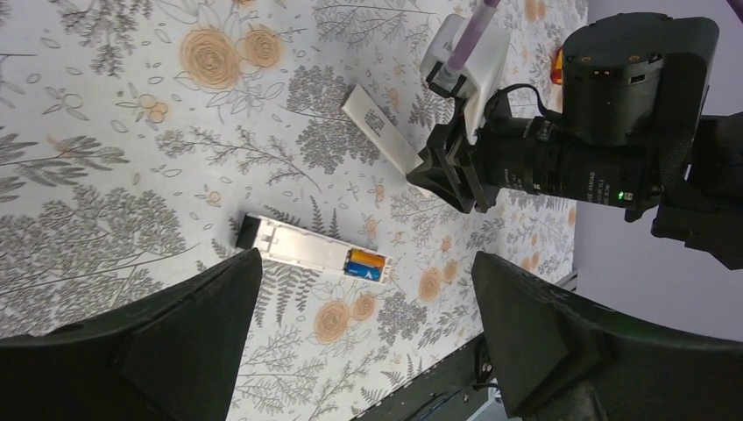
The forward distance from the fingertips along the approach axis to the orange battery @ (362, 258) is 4.2 in.
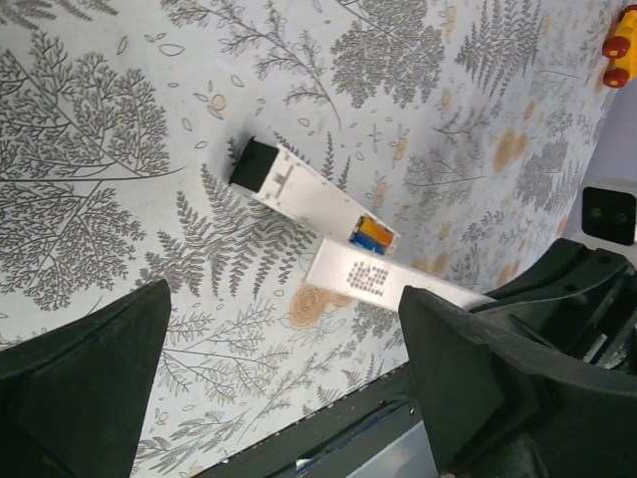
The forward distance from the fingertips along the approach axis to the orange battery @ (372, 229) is 4.4 in.
